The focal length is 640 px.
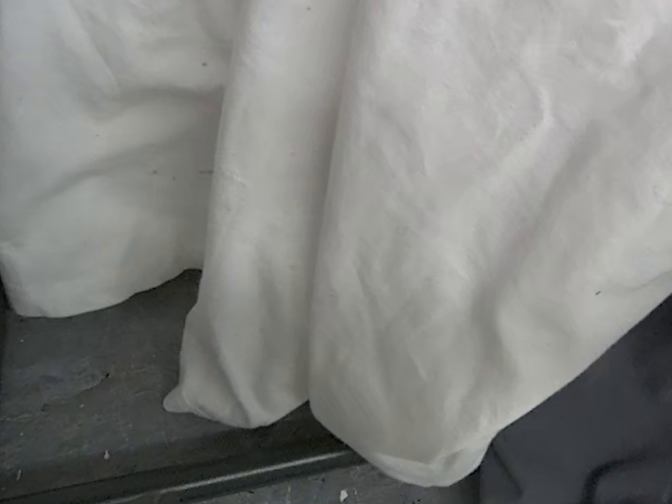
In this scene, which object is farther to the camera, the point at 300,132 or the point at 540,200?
the point at 300,132

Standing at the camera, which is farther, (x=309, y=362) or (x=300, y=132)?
(x=309, y=362)

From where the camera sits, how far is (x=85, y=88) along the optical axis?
0.337 metres

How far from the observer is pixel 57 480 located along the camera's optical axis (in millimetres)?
387

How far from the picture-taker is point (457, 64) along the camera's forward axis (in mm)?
213

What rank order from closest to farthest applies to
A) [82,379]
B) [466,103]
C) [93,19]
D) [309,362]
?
[466,103] < [93,19] < [309,362] < [82,379]

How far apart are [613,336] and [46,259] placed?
31.9 centimetres

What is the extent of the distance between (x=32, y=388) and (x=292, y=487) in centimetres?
15.4

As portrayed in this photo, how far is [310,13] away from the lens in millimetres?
237

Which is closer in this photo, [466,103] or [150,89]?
[466,103]

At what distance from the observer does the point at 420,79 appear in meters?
0.222

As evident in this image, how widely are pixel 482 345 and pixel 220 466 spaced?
0.177 meters

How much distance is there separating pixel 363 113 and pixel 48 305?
262 mm

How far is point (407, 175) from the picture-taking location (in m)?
0.247

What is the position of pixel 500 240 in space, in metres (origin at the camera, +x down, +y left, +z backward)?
(-0.005, -0.065, -0.243)

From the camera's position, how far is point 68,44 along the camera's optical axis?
1.027ft

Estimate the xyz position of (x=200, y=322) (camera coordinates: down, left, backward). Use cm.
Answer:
(3.1, 6.4, -35.4)

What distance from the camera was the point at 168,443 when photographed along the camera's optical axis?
0.407 meters

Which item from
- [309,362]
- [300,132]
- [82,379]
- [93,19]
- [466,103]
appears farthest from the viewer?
[82,379]

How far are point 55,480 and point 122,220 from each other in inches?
5.19

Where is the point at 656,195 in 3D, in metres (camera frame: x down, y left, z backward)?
(-0.018, -0.108, -0.198)

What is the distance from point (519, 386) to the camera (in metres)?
0.260

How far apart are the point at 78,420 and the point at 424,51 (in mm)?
296
